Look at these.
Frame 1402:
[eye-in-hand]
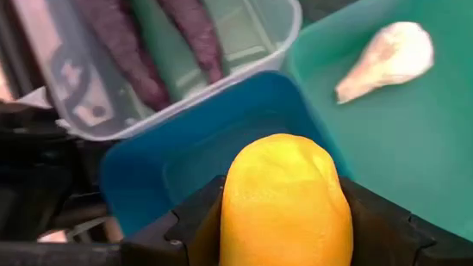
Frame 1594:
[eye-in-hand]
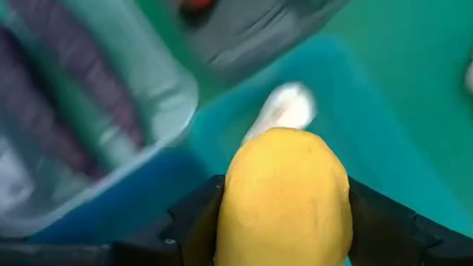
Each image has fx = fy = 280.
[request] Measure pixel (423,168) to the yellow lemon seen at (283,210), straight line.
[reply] 0.243 m
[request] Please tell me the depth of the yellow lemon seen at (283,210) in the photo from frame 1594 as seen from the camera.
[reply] 0.077 m
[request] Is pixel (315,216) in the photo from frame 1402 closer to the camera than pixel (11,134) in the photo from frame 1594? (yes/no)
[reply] Yes
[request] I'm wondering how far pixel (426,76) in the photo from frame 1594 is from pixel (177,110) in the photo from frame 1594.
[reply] 0.236 m
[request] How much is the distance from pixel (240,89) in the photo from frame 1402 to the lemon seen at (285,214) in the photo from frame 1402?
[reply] 0.104 m
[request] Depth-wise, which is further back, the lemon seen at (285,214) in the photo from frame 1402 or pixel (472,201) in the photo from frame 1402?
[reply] Pixel (472,201) in the photo from frame 1402
